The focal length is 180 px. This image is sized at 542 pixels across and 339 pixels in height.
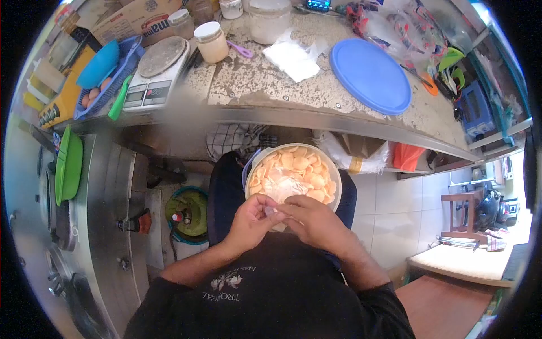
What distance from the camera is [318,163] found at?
0.459 metres

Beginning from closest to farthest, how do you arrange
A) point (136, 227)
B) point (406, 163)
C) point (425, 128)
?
1. point (425, 128)
2. point (136, 227)
3. point (406, 163)

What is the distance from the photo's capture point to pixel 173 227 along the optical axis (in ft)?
2.599

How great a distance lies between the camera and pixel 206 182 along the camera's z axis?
0.725m

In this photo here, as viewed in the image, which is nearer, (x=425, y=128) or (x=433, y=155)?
(x=425, y=128)

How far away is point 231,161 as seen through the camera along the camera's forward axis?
0.646 meters

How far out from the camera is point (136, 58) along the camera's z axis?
11.50 inches

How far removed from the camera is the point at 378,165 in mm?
586

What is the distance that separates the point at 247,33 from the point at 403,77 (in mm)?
433

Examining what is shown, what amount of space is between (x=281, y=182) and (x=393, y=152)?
2.073ft

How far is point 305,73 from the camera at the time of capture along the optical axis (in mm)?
312

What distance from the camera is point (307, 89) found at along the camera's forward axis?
0.316m

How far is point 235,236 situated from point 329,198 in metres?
0.267

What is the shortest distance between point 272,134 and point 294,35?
1.402 ft

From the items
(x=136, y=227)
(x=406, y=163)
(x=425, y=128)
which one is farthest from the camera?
(x=406, y=163)

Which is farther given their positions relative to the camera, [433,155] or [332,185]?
[433,155]

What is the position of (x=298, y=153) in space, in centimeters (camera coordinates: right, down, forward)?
(7.4, -4.0, 46.7)

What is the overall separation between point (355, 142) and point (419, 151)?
0.403 metres

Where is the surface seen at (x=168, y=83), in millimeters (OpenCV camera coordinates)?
(-216, -179, 288)

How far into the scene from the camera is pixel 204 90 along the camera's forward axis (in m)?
0.308

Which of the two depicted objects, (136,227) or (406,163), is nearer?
(136,227)

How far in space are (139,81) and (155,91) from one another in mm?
75

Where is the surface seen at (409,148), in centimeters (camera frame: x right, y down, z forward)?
(64.2, -9.3, 62.7)
